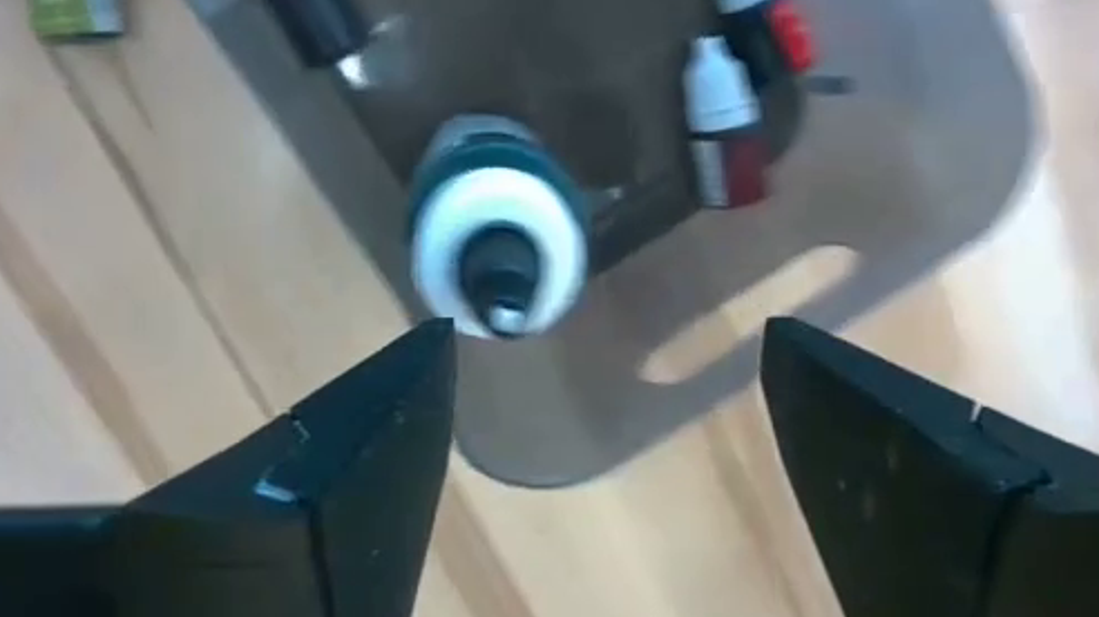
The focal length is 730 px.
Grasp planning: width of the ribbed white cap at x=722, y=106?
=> around 0.018 m
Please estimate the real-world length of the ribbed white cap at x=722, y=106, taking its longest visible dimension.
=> around 0.025 m
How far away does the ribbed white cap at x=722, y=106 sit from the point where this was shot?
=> around 0.203 m
